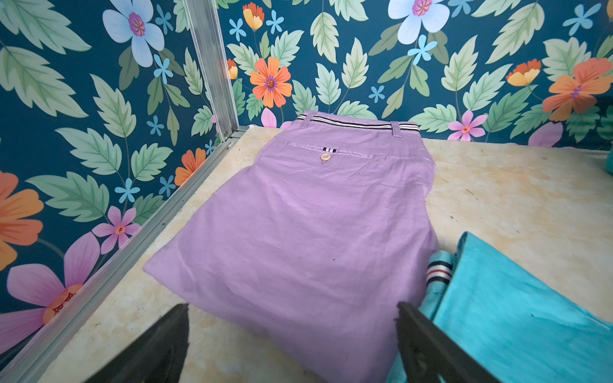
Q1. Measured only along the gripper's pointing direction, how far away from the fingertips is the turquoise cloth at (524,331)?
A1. 2.5 centimeters

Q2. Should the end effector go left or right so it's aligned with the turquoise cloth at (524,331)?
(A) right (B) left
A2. A

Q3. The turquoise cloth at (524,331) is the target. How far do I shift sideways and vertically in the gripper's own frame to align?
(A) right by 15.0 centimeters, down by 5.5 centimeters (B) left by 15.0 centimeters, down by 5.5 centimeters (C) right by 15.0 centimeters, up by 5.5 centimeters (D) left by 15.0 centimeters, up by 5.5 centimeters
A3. A

